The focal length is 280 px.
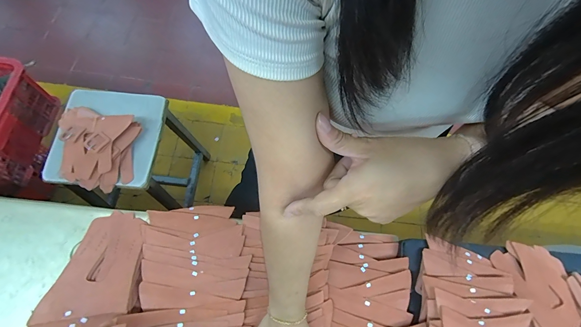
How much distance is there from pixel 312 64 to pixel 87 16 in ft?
6.088

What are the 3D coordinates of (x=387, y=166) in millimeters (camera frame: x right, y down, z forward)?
(78, 2, 227)

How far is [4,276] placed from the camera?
465 mm

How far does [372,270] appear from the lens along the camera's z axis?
488mm

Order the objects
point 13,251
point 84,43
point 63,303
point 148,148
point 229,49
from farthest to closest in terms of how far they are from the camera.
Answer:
1. point 84,43
2. point 148,148
3. point 13,251
4. point 63,303
5. point 229,49

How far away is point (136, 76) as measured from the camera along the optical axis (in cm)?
143.6

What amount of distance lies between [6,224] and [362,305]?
0.627m

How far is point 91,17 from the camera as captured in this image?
1.511m

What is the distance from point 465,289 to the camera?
459 millimetres

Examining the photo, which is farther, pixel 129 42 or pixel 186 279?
pixel 129 42

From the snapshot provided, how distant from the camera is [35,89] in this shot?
870 millimetres

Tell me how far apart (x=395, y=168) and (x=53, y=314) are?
528 millimetres

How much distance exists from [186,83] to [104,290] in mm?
1179

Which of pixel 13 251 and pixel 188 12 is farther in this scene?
pixel 188 12

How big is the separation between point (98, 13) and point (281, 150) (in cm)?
185.2

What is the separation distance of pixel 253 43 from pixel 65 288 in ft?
1.643

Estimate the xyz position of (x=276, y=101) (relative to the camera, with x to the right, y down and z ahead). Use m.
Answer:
(-0.010, -0.043, 0.199)

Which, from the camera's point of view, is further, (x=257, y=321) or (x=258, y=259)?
(x=258, y=259)

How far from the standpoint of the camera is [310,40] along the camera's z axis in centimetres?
17.7

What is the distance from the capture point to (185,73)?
4.754 feet

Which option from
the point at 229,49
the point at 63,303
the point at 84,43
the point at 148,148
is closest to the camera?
the point at 229,49

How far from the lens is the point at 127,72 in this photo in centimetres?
143.2

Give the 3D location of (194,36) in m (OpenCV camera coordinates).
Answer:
(-0.525, -0.694, 1.541)
